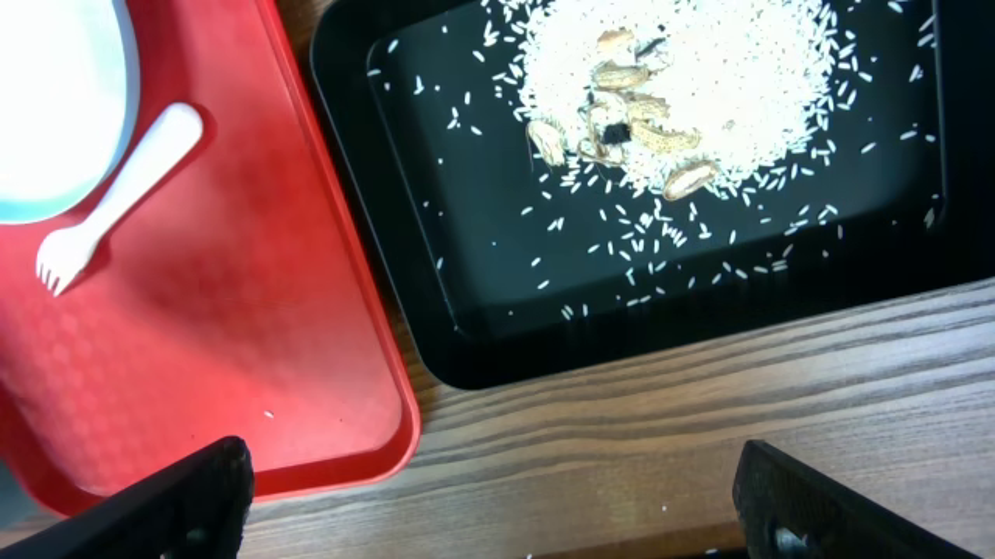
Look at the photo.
[request] sideways move needed to align with the light blue bowl seen at x=98, y=41?
[reply] Left 20.0 cm
[request] Up or down relative to the camera picture to get the arm pointing at the light blue bowl seen at x=98, y=41?
[reply] Up
[request] Required end-effector translation to the white fork seen at x=174, y=132?
[reply] Left 16.9 cm, up 3.1 cm and forward 19.9 cm
